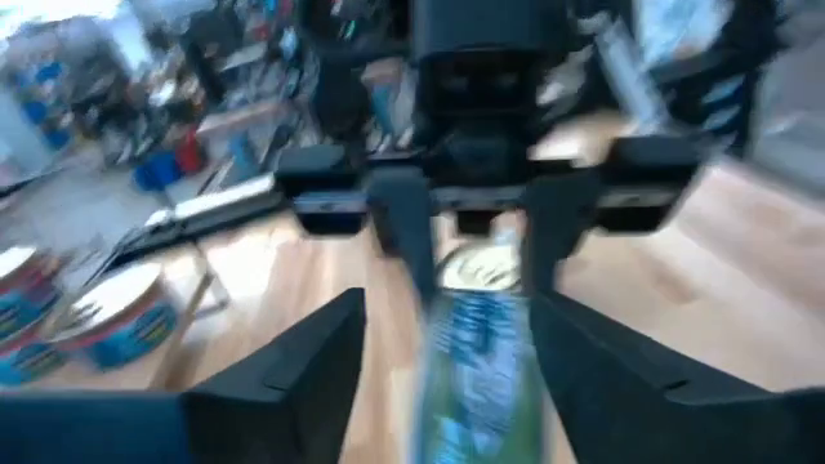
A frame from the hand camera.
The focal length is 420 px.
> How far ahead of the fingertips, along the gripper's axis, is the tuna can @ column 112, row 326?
16.2 centimeters
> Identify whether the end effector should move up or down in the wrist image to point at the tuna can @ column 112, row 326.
down
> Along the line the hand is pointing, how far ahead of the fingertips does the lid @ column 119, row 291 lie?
19.4 centimeters
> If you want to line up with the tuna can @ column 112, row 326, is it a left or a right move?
left
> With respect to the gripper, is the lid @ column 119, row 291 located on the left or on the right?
left
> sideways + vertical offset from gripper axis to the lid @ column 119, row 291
24.4 centimeters left and 9.7 centimeters down
